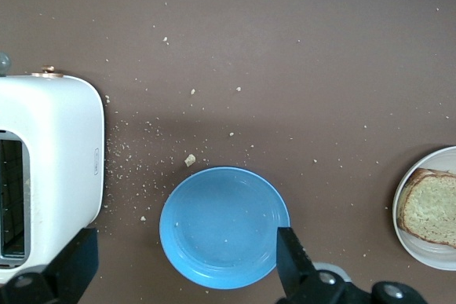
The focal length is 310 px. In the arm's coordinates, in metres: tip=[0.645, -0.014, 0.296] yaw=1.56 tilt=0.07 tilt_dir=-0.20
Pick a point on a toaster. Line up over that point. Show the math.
Toaster: pixel (36, 123)
Going straight down, the gripper lands at: (203, 129)
Error right in the image ≈ -0.161 m
Error up in the image ≈ 0.038 m
Image right, in the arm's axes = (cos(yaw), sin(yaw)) = (cos(1.56), sin(1.56)) = (0.011, 1.000)
Image up, in the arm's axes = (-sin(yaw), cos(yaw)) = (-1.000, 0.011)
Move = error right × image right + error up × image up = -0.161 × (0.011, 1.000) + 0.038 × (-1.000, 0.011) = (-0.040, -0.161) m
Target = tip + move = (0.645, -0.014) + (-0.040, -0.161) = (0.605, -0.175) m
Distance to move = √((-0.040)² + (-0.161)²) = 0.166 m
Already lined up (within 0.02 m)? 0.166 ≥ 0.02, so no
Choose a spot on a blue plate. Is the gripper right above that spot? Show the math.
Blue plate: pixel (223, 215)
Going straight down, the gripper lands at: (203, 129)
Error right in the image ≈ 0.027 m
Error up in the image ≈ -0.137 m
Image right, in the arm's axes = (cos(yaw), sin(yaw)) = (cos(1.56), sin(1.56)) = (0.011, 1.000)
Image up, in the arm's axes = (-sin(yaw), cos(yaw)) = (-1.000, 0.011)
Move = error right × image right + error up × image up = 0.027 × (0.011, 1.000) + (-0.137) × (-1.000, 0.011) = (0.137, 0.025) m
Target = tip + move = (0.645, -0.014) + (0.137, 0.025) = (0.782, 0.011) m
Distance to move = √(0.137² + 0.025²) = 0.139 m
Lined up (within 0.02 m)? 0.139 ≥ 0.02, so no
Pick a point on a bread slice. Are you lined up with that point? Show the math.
Bread slice: pixel (427, 199)
Going straight down, the gripper lands at: (203, 129)
Error right in the image ≈ 0.330 m
Error up in the image ≈ -0.107 m
Image right, in the arm's axes = (cos(yaw), sin(yaw)) = (cos(1.56), sin(1.56)) = (0.011, 1.000)
Image up, in the arm's axes = (-sin(yaw), cos(yaw)) = (-1.000, 0.011)
Move = error right × image right + error up × image up = 0.330 × (0.011, 1.000) + (-0.107) × (-1.000, 0.011) = (0.111, 0.329) m
Target = tip + move = (0.645, -0.014) + (0.111, 0.329) = (0.756, 0.315) m
Distance to move = √(0.111² + 0.329²) = 0.347 m
Lined up (within 0.02 m)? 0.347 ≥ 0.02, so no
